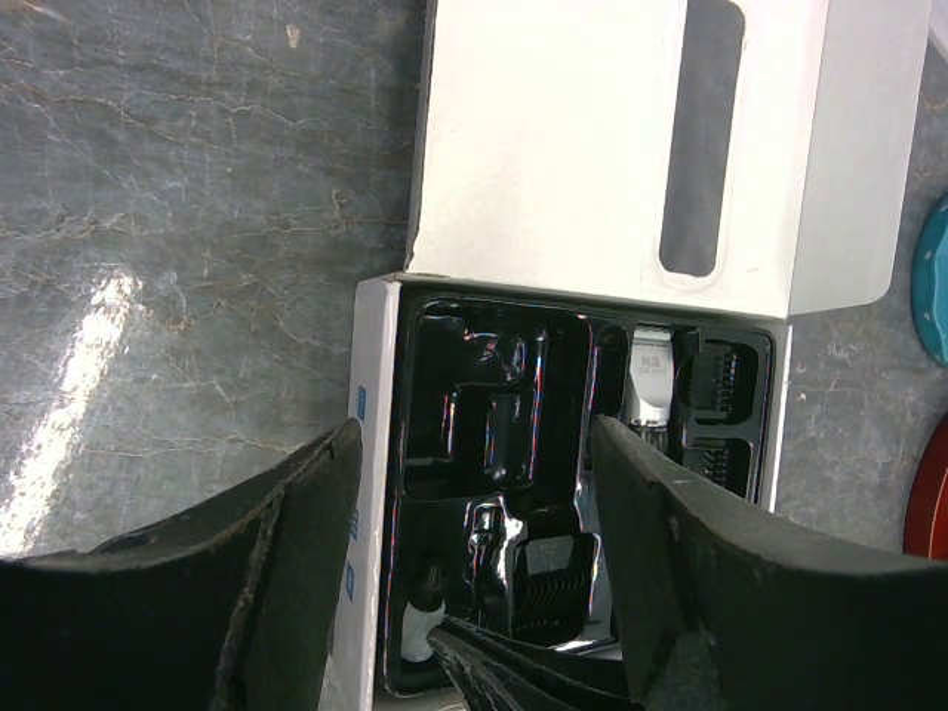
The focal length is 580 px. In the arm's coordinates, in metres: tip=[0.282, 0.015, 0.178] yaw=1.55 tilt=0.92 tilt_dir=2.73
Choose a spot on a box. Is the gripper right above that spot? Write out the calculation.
Box: at (692, 156)
Spot straight below the gripper: (333, 378)
Error right in the picture ≈ 0.182 m
Error up in the picture ≈ 0.120 m
Picture right, in the arm's axes = (cos(yaw), sin(yaw)) = (cos(1.55), sin(1.55)) = (0.021, 1.000)
Picture up, in the arm's axes = (-sin(yaw), cos(yaw)) = (-1.000, 0.021)
Move = error right * picture right + error up * picture up = 0.182 * (0.021, 1.000) + 0.120 * (-1.000, 0.021) = (-0.116, 0.185) m
New position = tip + move = (0.282, 0.015) + (-0.116, 0.185) = (0.166, 0.200) m
Distance to move = sqrt((-0.116)^2 + 0.185^2) = 0.218 m
Lined up (within 0.02 m)? 0.218 >= 0.02, so no
